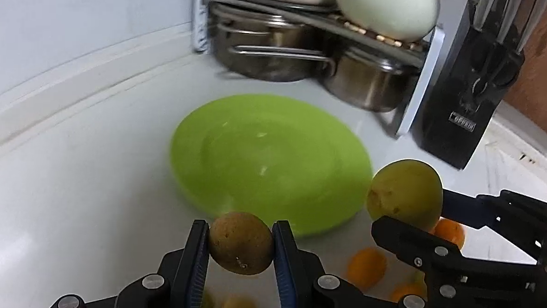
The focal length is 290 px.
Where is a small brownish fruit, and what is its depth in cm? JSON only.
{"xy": [242, 246], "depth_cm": 10.7}
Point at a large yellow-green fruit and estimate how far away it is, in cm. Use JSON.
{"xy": [405, 191], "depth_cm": 13.6}
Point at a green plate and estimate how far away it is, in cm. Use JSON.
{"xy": [275, 157], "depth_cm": 31.6}
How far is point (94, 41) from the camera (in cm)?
36.8
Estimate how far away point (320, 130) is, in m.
0.35
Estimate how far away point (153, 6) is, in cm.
41.9
